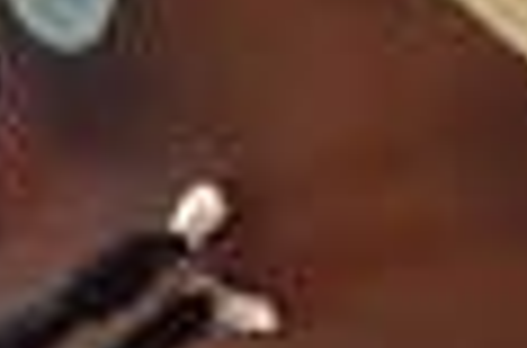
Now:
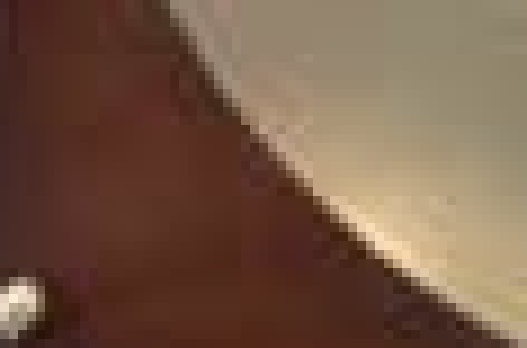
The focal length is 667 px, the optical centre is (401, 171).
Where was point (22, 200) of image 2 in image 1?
[196, 111]
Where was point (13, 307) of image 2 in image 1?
[195, 212]
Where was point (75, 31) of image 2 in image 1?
out of view
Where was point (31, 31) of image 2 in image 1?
out of view
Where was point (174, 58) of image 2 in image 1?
out of view
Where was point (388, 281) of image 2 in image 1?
out of view
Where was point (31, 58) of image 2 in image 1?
out of view
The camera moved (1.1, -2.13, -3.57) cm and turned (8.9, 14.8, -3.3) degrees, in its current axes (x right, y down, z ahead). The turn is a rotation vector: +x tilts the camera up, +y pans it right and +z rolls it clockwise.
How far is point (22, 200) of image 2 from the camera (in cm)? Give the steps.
Match in image 1: (196, 111)
Lens distortion: too large to triangulate
Depth ≈ 142.0 cm
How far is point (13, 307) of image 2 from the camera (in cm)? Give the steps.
Match in image 1: (195, 212)
Lens distortion: too large to triangulate
Depth ≈ 136.6 cm
